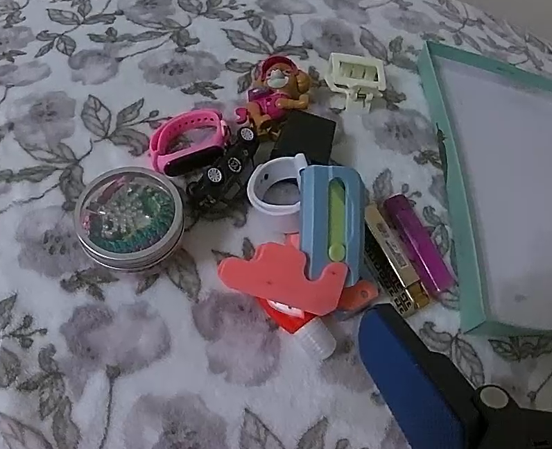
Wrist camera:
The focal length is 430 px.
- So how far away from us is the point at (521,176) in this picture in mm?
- 363 mm.
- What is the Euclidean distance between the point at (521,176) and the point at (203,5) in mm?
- Roughly 381 mm in a straight line.
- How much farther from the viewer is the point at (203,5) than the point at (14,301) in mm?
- I'd say 192 mm.
